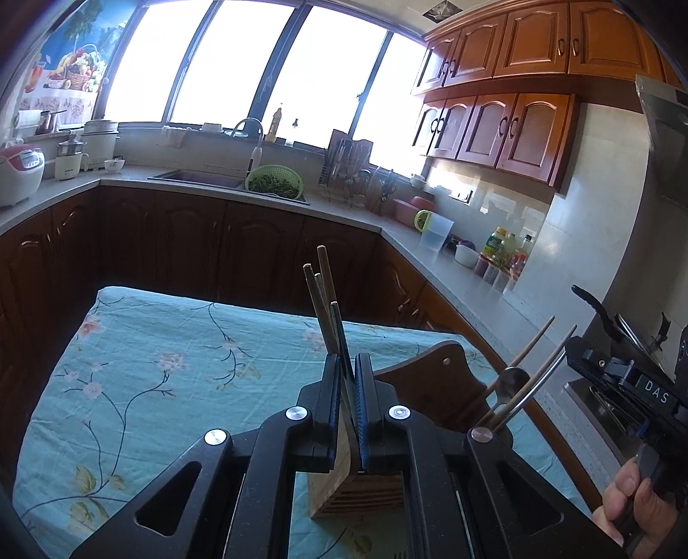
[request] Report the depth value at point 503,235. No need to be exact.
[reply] 1101 mm or so.
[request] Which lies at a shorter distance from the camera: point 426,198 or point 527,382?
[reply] Point 527,382 is closest.
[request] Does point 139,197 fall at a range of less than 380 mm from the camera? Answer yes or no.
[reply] no
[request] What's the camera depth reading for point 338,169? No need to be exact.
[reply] I'd estimate 1362 mm.
